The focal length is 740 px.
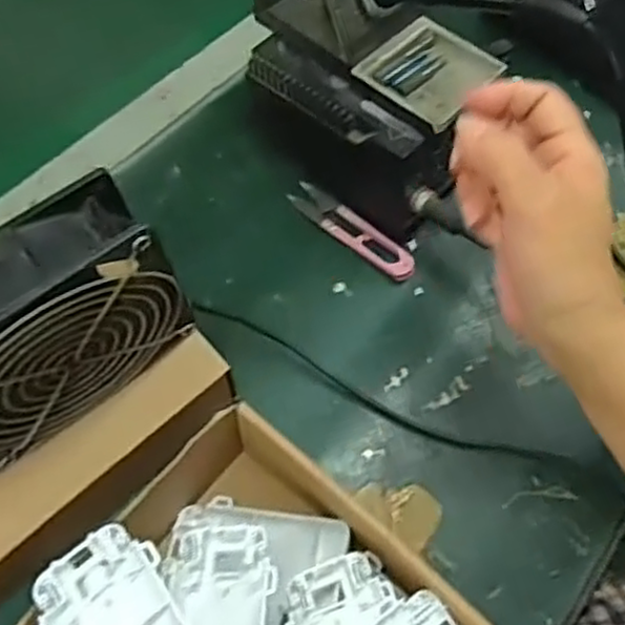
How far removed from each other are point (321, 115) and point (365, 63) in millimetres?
45

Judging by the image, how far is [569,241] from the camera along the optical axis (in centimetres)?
32.4

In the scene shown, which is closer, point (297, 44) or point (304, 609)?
point (304, 609)

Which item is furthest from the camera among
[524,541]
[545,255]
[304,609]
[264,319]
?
[264,319]

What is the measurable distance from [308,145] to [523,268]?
0.237 meters

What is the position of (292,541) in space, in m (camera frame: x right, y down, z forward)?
(-0.009, 0.116, 0.414)

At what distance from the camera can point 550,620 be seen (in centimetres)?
41.1

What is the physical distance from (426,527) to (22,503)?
21.0cm

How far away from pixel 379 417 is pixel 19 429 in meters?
0.197

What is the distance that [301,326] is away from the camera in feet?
1.595

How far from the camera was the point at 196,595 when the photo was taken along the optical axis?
0.363 metres

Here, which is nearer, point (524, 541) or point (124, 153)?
point (524, 541)

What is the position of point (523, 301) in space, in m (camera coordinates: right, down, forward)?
(0.102, -0.006, 0.352)

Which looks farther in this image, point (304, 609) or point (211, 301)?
point (211, 301)

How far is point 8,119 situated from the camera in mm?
626

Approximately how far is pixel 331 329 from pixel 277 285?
0.046 metres

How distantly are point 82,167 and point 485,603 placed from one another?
37.3 centimetres

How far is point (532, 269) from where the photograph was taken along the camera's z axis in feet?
1.100

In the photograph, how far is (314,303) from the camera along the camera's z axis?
1.610 feet

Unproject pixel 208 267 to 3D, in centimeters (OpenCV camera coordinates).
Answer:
(-6.8, -3.2, 50.0)

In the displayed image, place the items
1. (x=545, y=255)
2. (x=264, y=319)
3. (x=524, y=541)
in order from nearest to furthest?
(x=545, y=255)
(x=524, y=541)
(x=264, y=319)

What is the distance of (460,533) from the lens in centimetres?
43.3

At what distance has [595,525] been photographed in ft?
1.412
